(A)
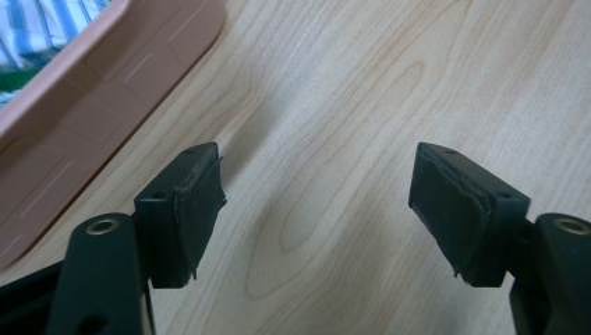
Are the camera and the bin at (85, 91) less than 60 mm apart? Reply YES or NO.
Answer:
NO.
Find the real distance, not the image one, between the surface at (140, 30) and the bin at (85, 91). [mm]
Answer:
28 mm.
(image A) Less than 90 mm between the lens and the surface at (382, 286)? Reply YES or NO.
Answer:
NO.
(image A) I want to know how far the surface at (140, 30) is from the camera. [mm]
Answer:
105 mm.
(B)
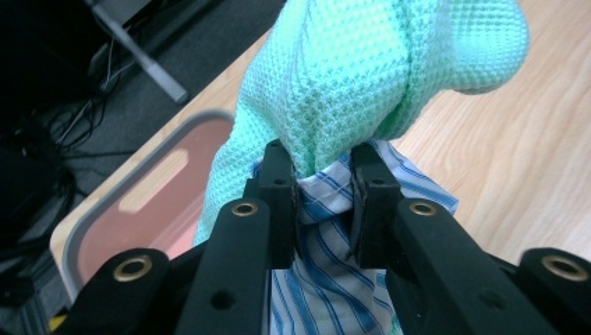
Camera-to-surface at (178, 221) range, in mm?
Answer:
337 mm.
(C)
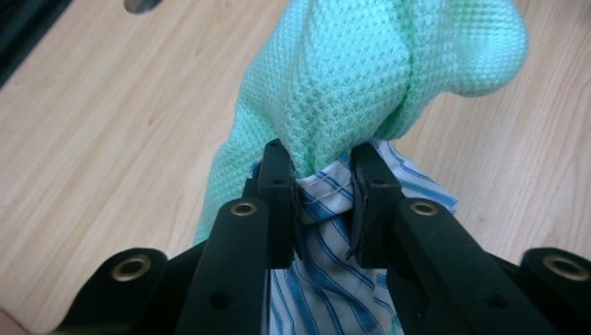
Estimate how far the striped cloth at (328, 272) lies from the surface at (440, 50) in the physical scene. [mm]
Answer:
75 mm.
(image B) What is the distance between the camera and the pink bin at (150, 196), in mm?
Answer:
304 mm.
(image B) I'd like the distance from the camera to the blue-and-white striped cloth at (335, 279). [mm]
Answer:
95 mm.
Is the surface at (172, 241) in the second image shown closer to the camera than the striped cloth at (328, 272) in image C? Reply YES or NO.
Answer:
NO.
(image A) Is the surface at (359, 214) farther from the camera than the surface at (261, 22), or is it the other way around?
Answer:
The surface at (261, 22).
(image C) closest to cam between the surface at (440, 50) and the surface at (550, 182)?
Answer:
The surface at (440, 50).
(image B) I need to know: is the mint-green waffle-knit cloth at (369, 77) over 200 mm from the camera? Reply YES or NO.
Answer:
NO.
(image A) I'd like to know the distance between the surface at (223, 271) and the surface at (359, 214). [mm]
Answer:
58 mm.
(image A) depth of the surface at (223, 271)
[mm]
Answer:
118 mm.
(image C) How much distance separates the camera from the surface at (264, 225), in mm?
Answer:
70 mm.
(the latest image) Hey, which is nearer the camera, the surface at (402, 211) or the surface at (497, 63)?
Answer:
The surface at (402, 211).
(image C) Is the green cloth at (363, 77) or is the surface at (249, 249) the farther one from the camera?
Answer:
The green cloth at (363, 77).
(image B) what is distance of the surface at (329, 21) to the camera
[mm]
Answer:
83 mm.
